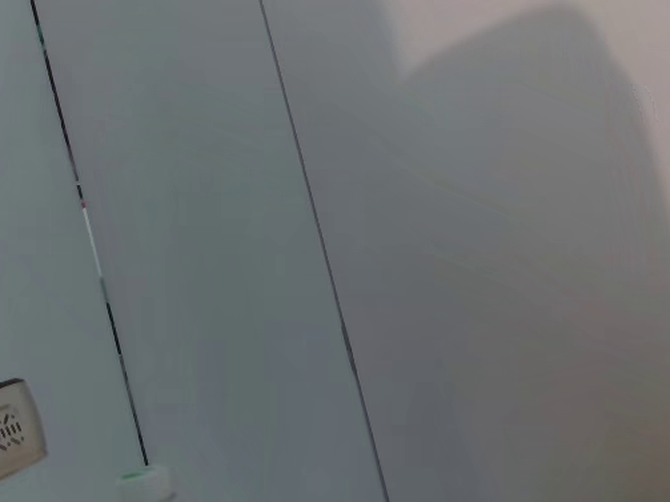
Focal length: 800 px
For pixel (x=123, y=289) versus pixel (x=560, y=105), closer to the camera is pixel (x=560, y=105).
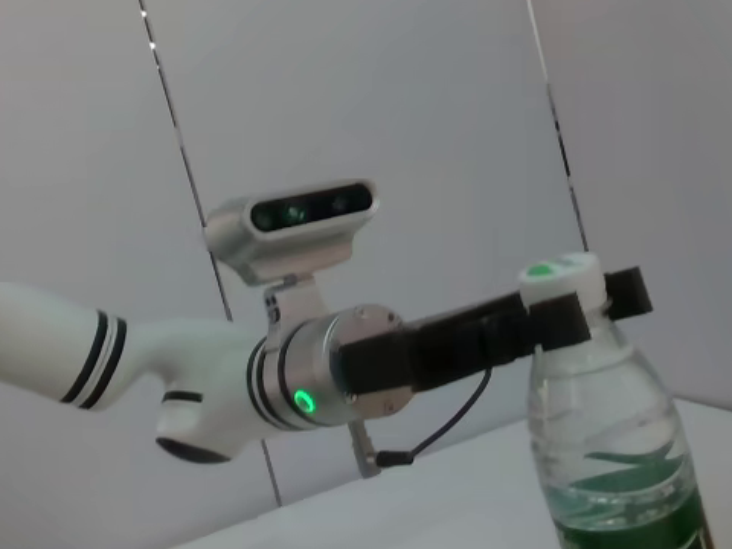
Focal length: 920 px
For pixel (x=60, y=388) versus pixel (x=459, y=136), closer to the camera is pixel (x=60, y=388).
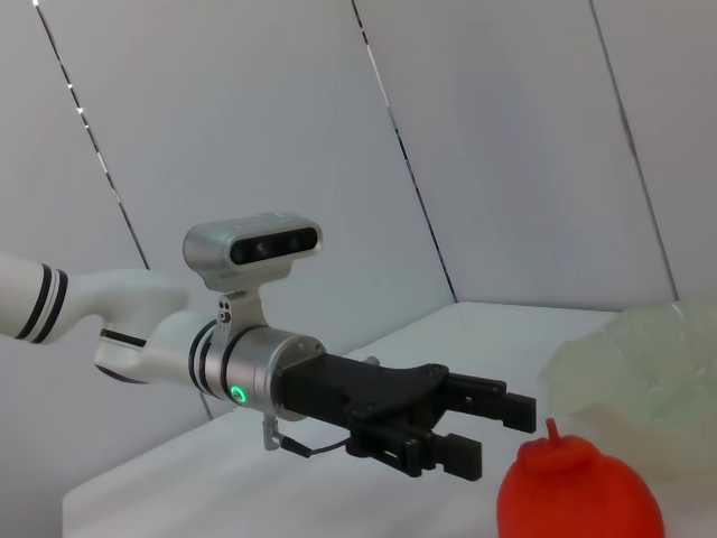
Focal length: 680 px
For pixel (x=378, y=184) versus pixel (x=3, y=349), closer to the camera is pixel (x=3, y=349).
